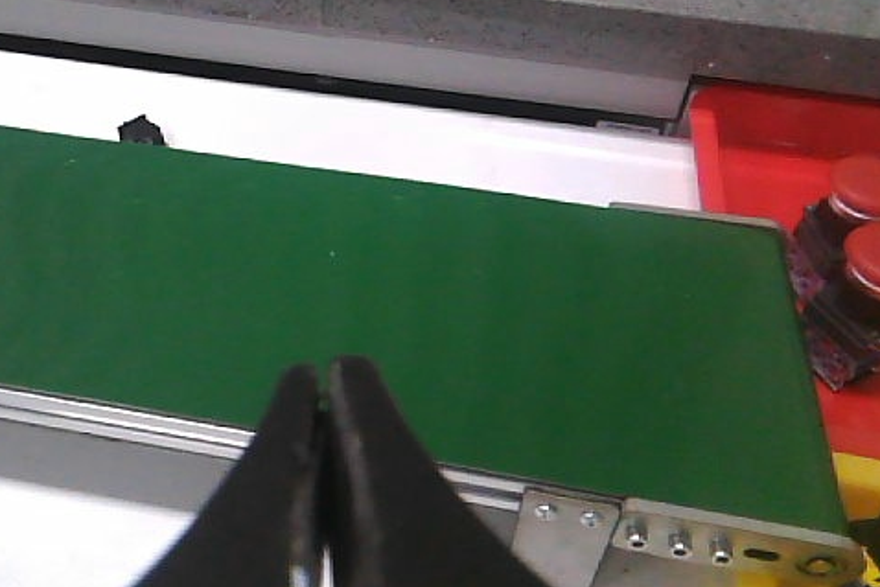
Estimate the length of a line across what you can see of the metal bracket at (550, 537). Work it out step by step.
Physical span ≈ 3.1 cm
Opposite edges: (517, 530), (605, 550)
Span in pixels = sqrt((605 - 517)^2 + (550 - 530)^2) = 90 px
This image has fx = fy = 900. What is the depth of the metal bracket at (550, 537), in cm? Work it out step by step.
Depth = focal length * physical span / span in pixels = 900 * 3.1 / 90 = 31.0 cm
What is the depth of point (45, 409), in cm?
34.3
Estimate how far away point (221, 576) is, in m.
0.069
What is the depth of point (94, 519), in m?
0.377
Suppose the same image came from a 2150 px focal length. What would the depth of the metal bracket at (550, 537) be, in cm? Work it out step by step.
Depth = focal length * physical span / span in pixels = 2150 * 3.1 / 90 = 74.1 cm
